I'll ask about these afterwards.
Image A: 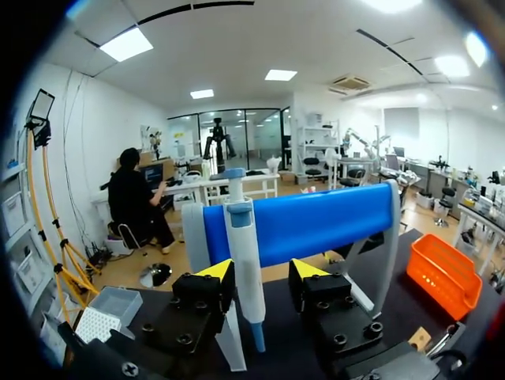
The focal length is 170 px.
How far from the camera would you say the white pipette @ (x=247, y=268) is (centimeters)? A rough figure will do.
The camera is 13 cm from the white pipette @ (x=247, y=268).
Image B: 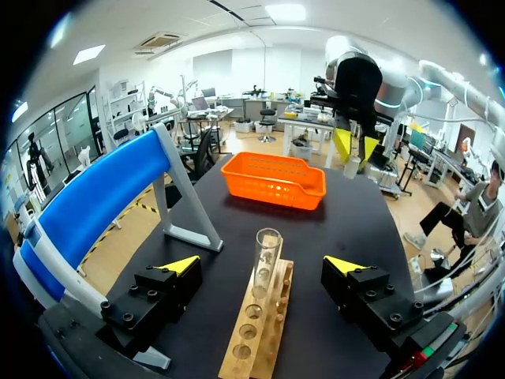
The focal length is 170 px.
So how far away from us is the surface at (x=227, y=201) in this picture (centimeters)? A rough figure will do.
Maybe 49 cm.
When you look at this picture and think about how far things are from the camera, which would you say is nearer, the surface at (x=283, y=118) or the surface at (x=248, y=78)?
It looks like the surface at (x=283, y=118) is nearer.
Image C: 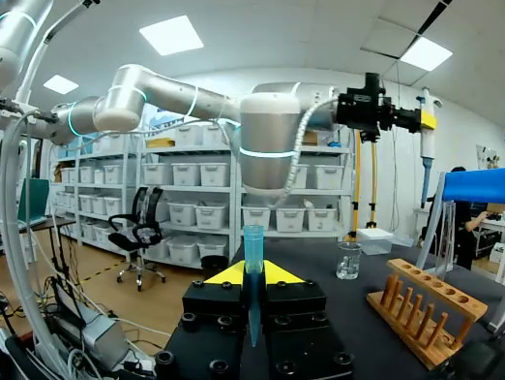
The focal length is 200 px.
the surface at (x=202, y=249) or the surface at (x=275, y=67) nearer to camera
Should be the surface at (x=202, y=249).
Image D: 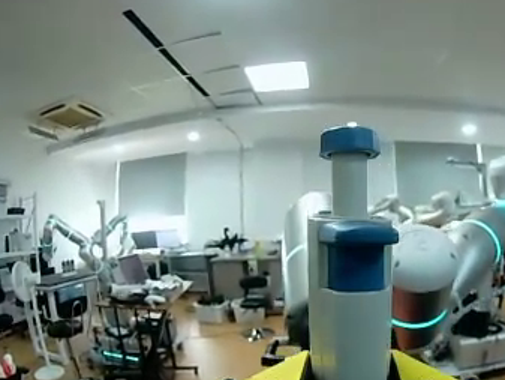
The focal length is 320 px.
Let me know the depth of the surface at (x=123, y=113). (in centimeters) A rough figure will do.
Roughly 389 cm from the viewpoint.
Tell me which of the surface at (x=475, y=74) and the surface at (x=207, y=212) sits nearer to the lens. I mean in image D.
The surface at (x=475, y=74), I think.
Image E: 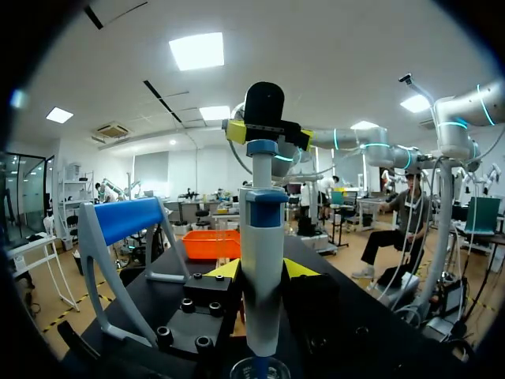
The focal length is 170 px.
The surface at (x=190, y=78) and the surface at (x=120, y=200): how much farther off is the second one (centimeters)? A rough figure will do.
30 cm farther.
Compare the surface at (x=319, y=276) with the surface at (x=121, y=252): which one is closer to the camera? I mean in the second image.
the surface at (x=319, y=276)
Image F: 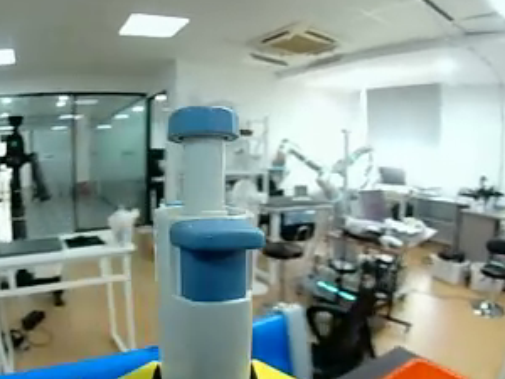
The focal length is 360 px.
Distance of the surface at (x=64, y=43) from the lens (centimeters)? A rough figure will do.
Somewhere near 358 cm.
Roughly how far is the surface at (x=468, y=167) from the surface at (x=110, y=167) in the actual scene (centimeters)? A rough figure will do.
~567 cm
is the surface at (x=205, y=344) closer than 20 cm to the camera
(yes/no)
Yes.
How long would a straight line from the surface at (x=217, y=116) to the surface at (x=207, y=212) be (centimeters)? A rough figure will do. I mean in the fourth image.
About 209 cm apart.
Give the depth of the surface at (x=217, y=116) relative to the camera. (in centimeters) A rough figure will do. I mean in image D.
Its depth is about 401 cm.
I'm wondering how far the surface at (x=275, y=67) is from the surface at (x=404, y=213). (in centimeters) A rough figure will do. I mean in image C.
Straight line: 271 cm.
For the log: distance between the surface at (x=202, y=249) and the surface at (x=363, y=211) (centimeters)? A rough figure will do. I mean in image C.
The distance is about 196 cm.
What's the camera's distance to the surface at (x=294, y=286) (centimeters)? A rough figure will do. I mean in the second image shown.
It's about 29 cm away.
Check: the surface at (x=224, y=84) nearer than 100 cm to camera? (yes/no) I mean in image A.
No.
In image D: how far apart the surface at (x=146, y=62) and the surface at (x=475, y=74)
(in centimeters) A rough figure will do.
Just about 321 cm.
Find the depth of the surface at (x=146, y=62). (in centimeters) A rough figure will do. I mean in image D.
It's roughly 268 cm from the lens.
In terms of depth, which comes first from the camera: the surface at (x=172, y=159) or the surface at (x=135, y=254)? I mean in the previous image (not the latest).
That's the surface at (x=135, y=254).
